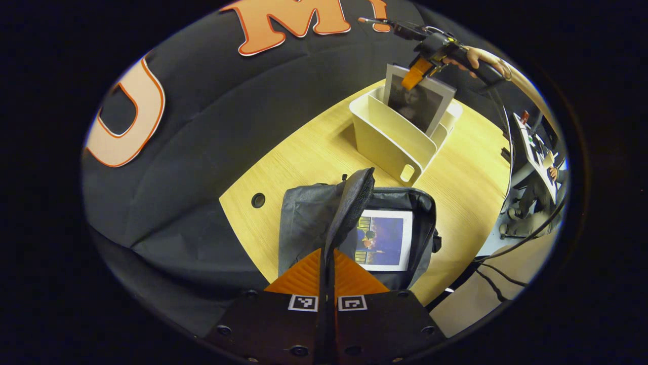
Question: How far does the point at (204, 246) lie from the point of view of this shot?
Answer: From the viewpoint of this photo, the point at (204, 246) is 56.4 centimeters away.

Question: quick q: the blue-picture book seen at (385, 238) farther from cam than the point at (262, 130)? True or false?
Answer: false

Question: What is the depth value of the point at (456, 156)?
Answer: The z-distance from the camera to the point at (456, 156) is 41.8 centimeters.

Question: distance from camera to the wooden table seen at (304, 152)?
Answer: The wooden table seen at (304, 152) sits 55.0 centimeters from the camera.

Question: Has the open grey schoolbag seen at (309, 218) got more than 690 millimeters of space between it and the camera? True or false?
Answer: false

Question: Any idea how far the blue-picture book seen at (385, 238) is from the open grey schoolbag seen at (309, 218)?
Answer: A straight line from the blue-picture book seen at (385, 238) to the open grey schoolbag seen at (309, 218) would be 20.9 centimeters long.

